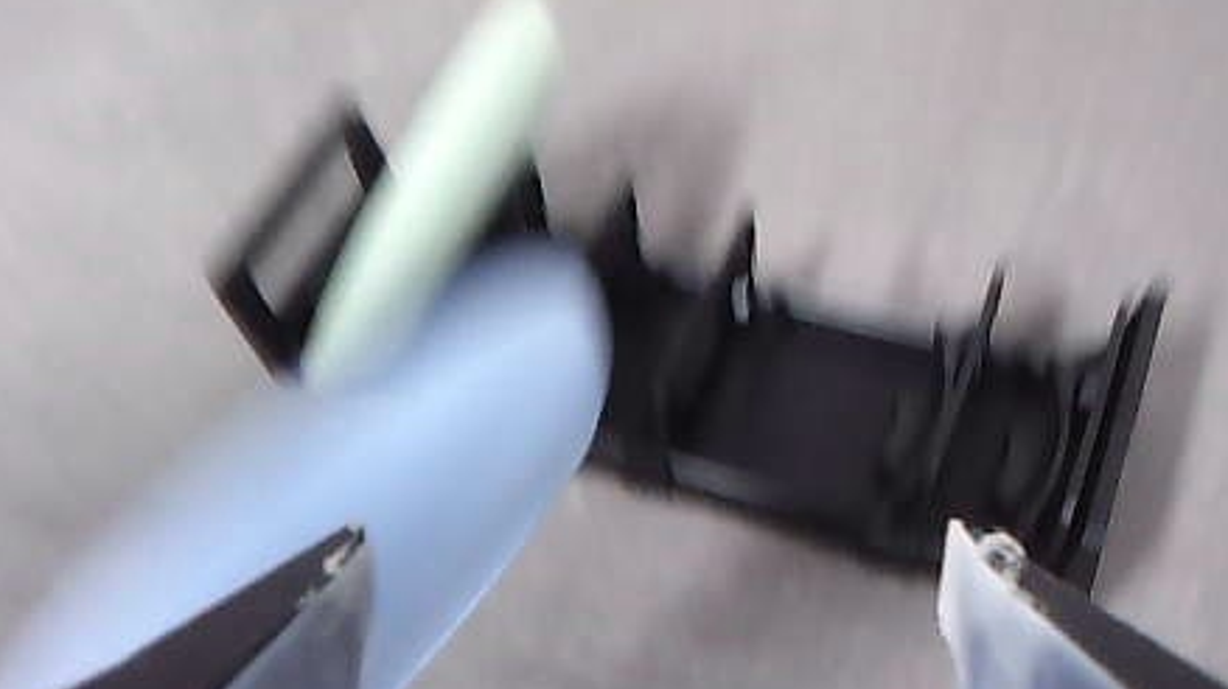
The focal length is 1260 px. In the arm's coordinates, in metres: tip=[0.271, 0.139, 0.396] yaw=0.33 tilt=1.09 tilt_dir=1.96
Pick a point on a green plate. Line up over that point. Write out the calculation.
Green plate: at (435, 180)
Going straight down, the gripper lands: below the image
Offset right in the image ≈ -0.120 m
Offset up in the image ≈ 0.296 m
Image right, in the arm's axes = (cos(yaw), sin(yaw)) = (cos(0.33), sin(0.33)) = (0.946, 0.324)
Image up, in the arm's axes = (-sin(yaw), cos(yaw)) = (-0.324, 0.946)
Move = offset right × image right + offset up × image up = -0.120 × (0.946, 0.324) + 0.296 × (-0.324, 0.946) = (-0.209, 0.241) m
Target = tip + move = (0.271, 0.139) + (-0.209, 0.241) = (0.062, 0.380) m
Distance to move = √((-0.209)² + 0.241²) = 0.319 m
Lined up before moving (within 0.02 m)? 0.319 ≥ 0.02, so no
